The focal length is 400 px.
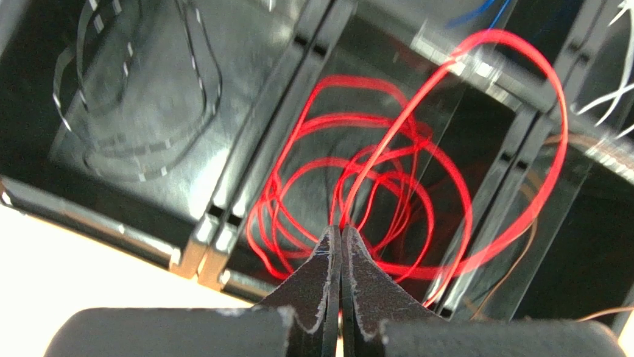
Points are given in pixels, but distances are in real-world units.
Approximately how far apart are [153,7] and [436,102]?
189 millimetres

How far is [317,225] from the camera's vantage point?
0.275 meters

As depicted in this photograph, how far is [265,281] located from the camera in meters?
0.235

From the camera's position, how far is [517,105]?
202 millimetres

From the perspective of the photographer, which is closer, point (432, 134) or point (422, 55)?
point (422, 55)

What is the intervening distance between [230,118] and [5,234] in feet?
0.510

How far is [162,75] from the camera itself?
25.4cm

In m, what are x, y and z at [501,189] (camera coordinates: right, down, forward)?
(0.099, 0.006, 0.204)

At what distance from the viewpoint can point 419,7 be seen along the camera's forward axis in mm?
265

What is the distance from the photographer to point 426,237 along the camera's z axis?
0.235 metres

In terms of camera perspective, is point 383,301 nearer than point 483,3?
Yes

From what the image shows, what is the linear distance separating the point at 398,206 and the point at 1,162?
0.752 ft

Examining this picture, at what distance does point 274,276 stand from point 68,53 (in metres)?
0.166

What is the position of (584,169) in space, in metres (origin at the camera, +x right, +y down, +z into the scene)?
(0.170, -0.006, 0.238)

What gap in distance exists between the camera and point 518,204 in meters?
0.222

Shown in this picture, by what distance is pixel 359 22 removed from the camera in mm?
196

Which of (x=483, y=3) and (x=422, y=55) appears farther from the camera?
(x=483, y=3)
